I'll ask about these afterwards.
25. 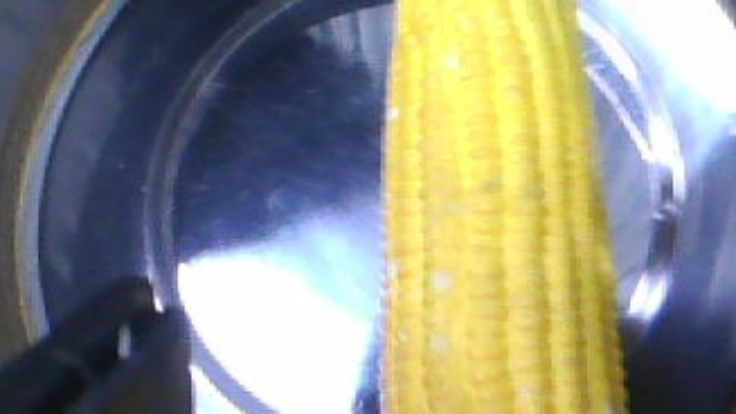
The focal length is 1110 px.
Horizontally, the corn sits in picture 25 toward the right.
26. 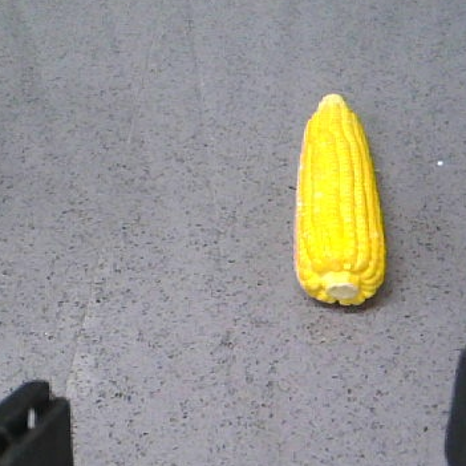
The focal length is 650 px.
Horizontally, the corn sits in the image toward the right.
